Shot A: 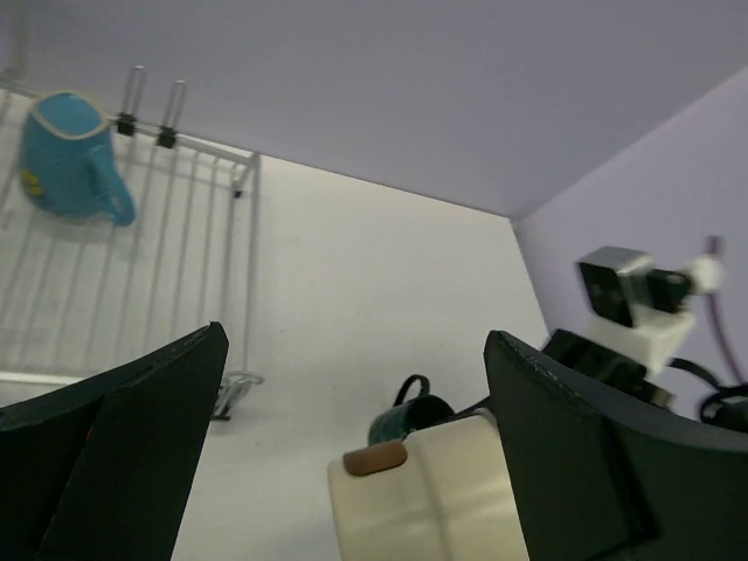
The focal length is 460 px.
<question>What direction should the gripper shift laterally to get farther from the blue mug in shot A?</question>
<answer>Right.</answer>
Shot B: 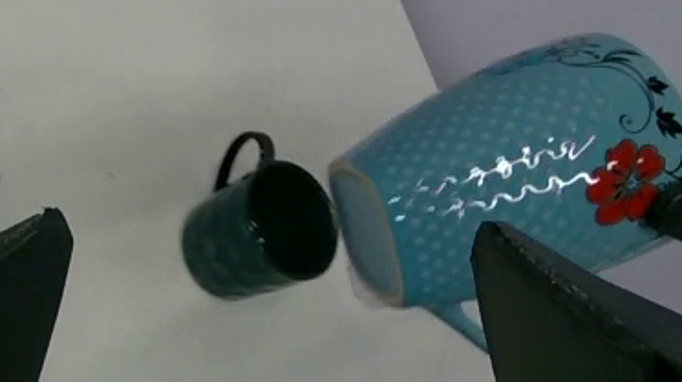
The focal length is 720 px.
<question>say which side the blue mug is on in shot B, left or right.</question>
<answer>Right.</answer>
